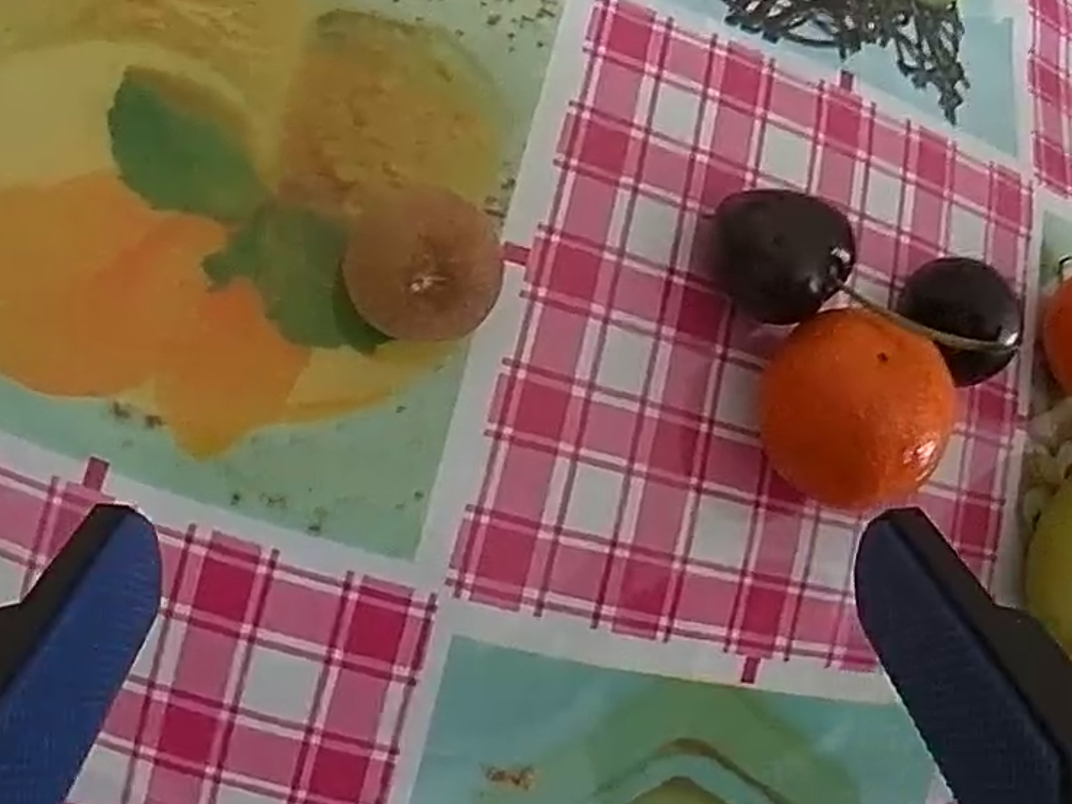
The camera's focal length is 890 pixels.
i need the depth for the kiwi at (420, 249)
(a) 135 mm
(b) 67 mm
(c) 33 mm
(a)
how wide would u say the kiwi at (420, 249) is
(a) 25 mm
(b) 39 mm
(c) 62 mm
(a)
